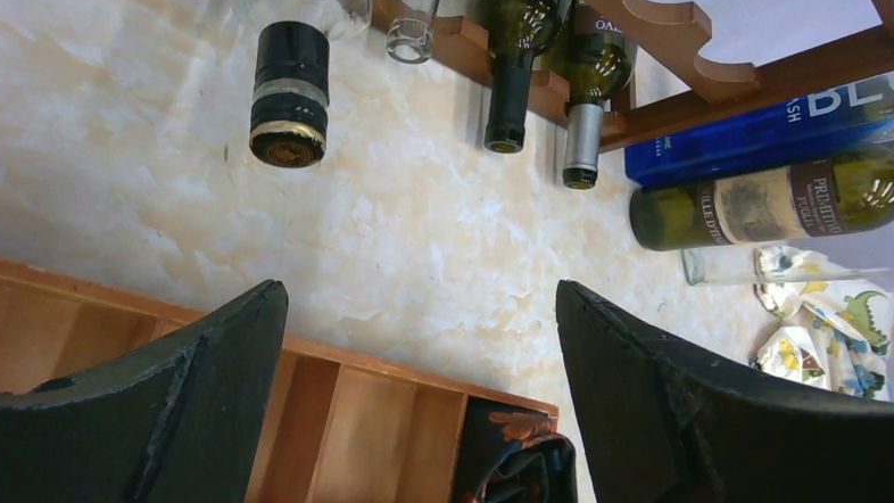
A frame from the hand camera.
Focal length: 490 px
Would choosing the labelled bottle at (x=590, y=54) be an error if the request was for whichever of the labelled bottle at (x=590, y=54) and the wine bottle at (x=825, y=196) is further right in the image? yes
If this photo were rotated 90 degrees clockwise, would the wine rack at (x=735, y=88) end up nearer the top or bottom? bottom
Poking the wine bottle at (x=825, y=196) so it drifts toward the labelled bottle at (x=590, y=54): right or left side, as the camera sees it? right
